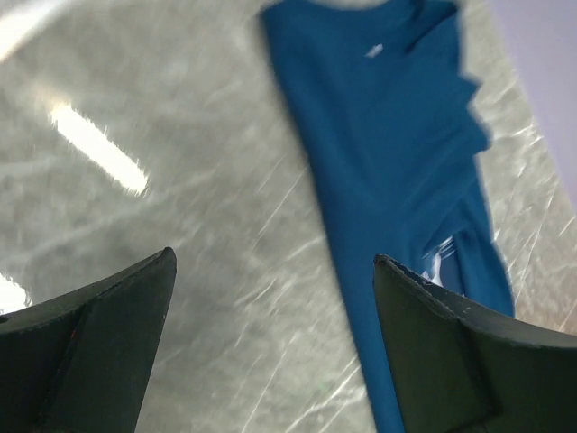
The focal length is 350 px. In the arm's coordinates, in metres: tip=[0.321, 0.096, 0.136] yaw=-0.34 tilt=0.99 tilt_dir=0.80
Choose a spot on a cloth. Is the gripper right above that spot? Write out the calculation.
Cloth: at (375, 89)
Going straight down, the gripper lands at: (188, 240)
Gap right in the picture ≈ 0.167 m
Gap up in the picture ≈ 0.134 m
Picture right, in the arm's axes = (cos(yaw), sin(yaw)) = (cos(-0.34), sin(-0.34)) = (0.943, -0.333)
Picture up, in the arm's axes = (-sin(yaw), cos(yaw)) = (0.333, 0.943)
Move = gap right * picture right + gap up * picture up = 0.167 * (0.943, -0.333) + 0.134 * (0.333, 0.943) = (0.202, 0.071) m
Goal = tip + move = (0.321, 0.096) + (0.202, 0.071) = (0.523, 0.167) m
Distance to move = sqrt(0.202^2 + 0.071^2) = 0.214 m
Lined up (within 0.02 m)? 0.214 >= 0.02, so no
